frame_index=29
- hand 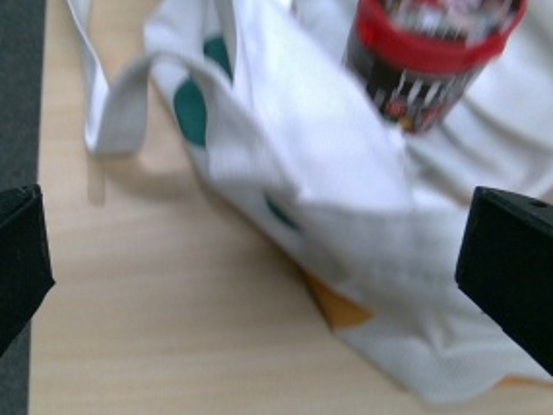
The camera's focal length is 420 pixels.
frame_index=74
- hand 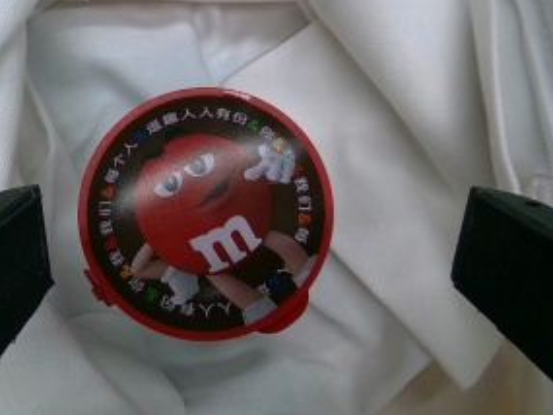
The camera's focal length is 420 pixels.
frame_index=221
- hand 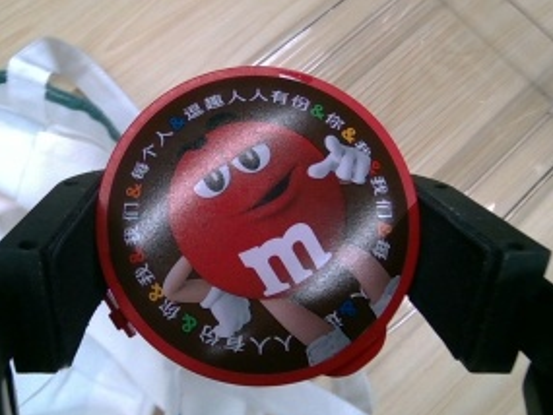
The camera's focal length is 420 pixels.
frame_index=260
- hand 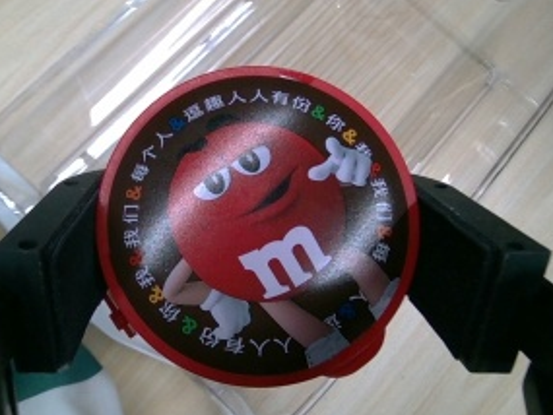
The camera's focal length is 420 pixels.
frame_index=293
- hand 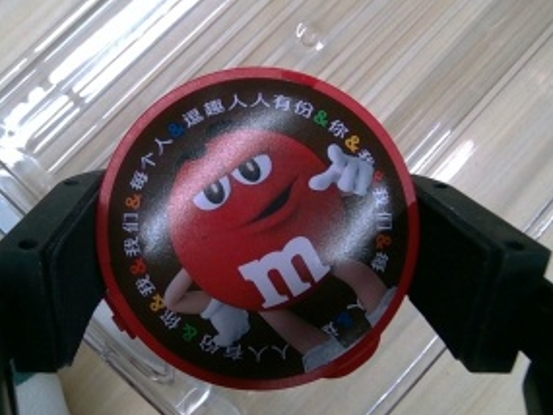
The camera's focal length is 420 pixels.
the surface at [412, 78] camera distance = 7.7in.
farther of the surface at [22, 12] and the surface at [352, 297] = The surface at [22, 12].
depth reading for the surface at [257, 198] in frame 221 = 3.0in.
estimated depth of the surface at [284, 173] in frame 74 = 4.3in.
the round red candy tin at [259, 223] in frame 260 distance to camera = 3.0in.
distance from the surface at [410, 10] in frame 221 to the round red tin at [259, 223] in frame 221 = 13.5in.
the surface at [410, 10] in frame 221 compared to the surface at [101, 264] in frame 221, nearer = The surface at [101, 264] in frame 221.
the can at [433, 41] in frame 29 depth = 6.9in.
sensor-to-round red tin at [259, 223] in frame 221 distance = 2.9in.
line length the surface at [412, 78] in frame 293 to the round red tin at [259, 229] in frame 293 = 5.8in.
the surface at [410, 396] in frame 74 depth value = 6.9in.
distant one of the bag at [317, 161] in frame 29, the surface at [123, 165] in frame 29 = The surface at [123, 165] in frame 29.
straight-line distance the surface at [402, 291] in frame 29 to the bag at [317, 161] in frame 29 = 2.2in.
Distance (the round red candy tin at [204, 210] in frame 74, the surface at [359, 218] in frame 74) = 3.7in.
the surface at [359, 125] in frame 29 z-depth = 6.9in.
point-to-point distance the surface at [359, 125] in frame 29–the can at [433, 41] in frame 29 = 1.7in.
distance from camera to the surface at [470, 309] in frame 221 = 3.0in.
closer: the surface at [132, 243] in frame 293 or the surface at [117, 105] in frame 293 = The surface at [132, 243] in frame 293.
